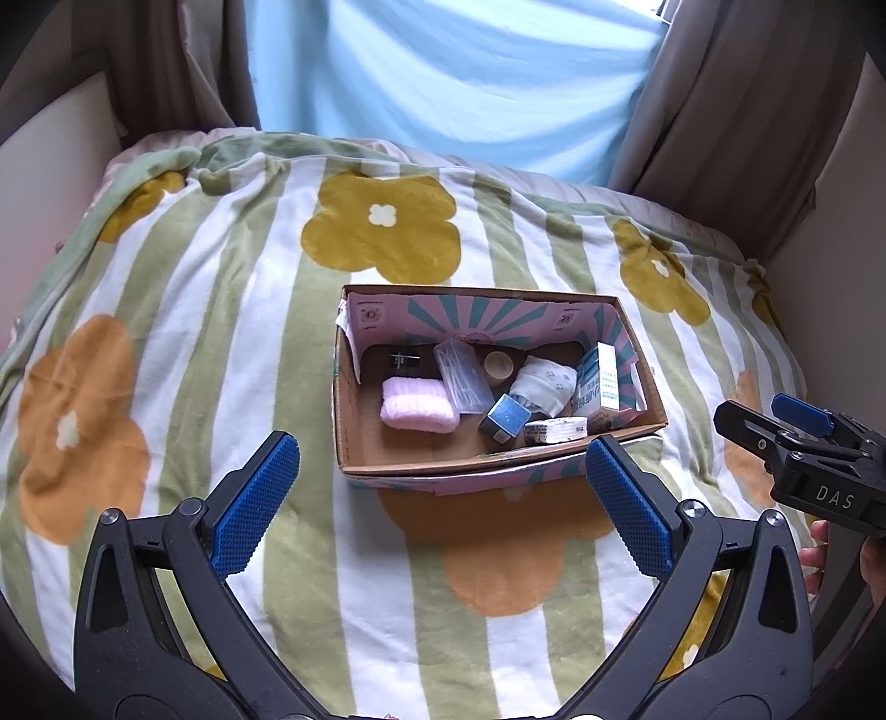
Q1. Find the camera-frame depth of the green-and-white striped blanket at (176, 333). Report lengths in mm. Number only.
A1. 338

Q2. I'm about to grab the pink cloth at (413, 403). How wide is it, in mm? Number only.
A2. 73

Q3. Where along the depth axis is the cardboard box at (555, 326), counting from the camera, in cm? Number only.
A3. 40.9

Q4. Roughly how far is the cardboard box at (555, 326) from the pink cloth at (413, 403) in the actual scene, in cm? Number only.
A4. 19.7

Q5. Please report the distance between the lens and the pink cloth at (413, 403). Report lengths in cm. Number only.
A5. 35.1

